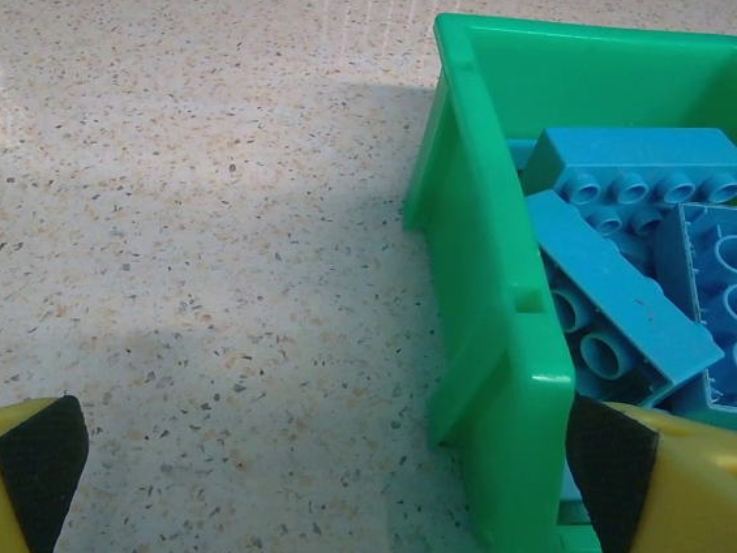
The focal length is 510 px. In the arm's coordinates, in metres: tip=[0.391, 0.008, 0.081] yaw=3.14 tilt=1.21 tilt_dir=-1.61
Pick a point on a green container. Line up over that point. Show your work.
Green container: pixel (518, 78)
Going straight down, the gripper lands at: (307, 524)
Gap right in the picture ≈ 0.071 m
Gap up in the picture ≈ 0.135 m
Picture right, in the arm's axes = (cos(yaw), sin(yaw)) = (cos(3.14), sin(3.14)) = (-1.000, 0.002)
Picture up, in the arm's axes = (-sin(yaw), cos(yaw)) = (-0.002, -1.000)
Move = gap right * picture right + gap up * picture up = 0.071 * (-1.000, 0.002) + 0.135 * (-0.002, -1.000) = (-0.071, -0.135) m
Target = tip + move = (0.391, 0.008) + (-0.071, -0.135) = (0.320, -0.127) m
Distance to move = sqrt((-0.071)^2 + (-0.135)^2) = 0.153 m
Lined up before moving (within 0.02 m)? 0.153 >= 0.02, so no
